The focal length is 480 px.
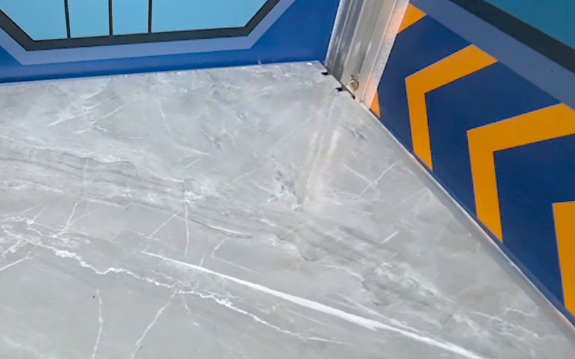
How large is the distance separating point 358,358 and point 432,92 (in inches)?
10.86

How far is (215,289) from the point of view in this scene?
24.2 cm

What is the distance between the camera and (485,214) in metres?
0.412

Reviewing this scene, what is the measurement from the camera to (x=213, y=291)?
0.791ft

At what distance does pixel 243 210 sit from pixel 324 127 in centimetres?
11.7

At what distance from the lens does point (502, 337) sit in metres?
0.264

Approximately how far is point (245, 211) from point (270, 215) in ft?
0.048

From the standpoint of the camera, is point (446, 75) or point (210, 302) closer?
point (210, 302)

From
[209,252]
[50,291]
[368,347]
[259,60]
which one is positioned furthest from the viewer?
[259,60]

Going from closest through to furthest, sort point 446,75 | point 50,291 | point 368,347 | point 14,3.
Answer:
point 50,291
point 368,347
point 14,3
point 446,75

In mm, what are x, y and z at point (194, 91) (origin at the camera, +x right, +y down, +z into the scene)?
(-78, -66, 397)

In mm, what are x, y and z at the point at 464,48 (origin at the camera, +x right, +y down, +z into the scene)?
(121, -87, 428)

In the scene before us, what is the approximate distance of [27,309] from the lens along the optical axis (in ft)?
0.665

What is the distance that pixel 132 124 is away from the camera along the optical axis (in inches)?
13.57

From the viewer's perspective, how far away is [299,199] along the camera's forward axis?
31.6cm

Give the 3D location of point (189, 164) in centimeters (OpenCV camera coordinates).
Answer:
(-6.6, -0.9, 32.1)

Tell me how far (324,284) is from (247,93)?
0.196 meters

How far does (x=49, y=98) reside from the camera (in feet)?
1.153

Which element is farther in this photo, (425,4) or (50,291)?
(425,4)

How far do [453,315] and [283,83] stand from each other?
0.233 m

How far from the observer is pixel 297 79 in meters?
0.443

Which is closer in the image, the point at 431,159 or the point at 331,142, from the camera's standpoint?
the point at 331,142

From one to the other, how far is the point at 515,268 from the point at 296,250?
4.73 inches
